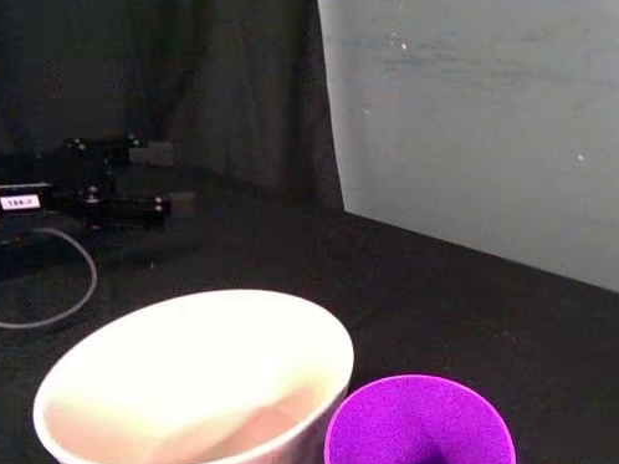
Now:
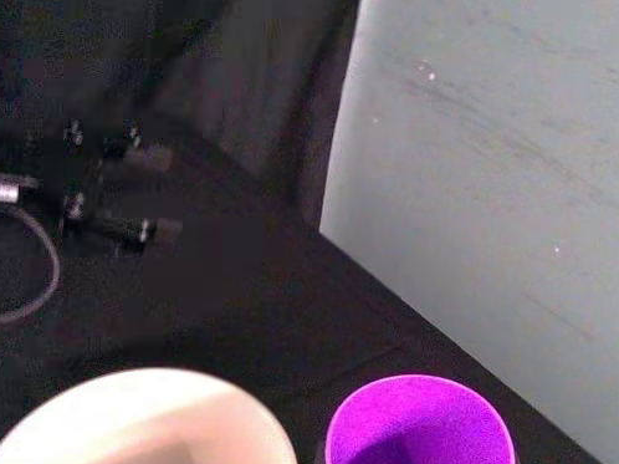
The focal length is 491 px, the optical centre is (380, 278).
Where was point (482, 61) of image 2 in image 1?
[446, 10]
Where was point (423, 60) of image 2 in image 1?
[392, 34]
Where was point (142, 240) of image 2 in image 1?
[159, 212]
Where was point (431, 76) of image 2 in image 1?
[404, 46]
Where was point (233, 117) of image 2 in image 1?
[237, 152]
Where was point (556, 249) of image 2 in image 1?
[580, 157]
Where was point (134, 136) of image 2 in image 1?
[133, 138]
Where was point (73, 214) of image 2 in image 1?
[90, 202]
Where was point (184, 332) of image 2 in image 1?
hidden
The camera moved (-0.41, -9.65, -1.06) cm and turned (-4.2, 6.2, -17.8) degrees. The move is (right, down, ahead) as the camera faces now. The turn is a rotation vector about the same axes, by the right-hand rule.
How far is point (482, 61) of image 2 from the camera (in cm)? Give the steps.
Match in image 1: (446, 10)
Lens distortion: small
Corrected for the turn = (446, 10) rotated by (4.2, -6.2, 17.8) degrees = (481, -7)
Shift in y = -7 - 61 = -68 px
Pixels from centre = -7 - 278 = -285 px
Depth = (focal length × move down - pixels from centre × move ahead) / shift = (491 × (-9.65) - (-285) × (-1.06)) / (-68) = (-4738.15 - 302.1) / (-68) = -5040.25 / (-68) = 74.1 cm
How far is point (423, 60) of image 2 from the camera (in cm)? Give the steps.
Match in image 1: (392, 34)
Lens distortion: small
Corrected for the turn = (392, 34) rotated by (4.2, -6.2, 17.8) degrees = (421, -3)
Shift in y = -3 - 60 = -63 px
Pixels from centre = -3 - 278 = -281 px
Depth = (focal length × move down - pixels from centre × move ahead) / shift = (491 × (-9.65) - (-281) × (-1.06)) / (-63) = (-4738.15 - 297.86) / (-63) = -5036.01 / (-63) = 79.9 cm
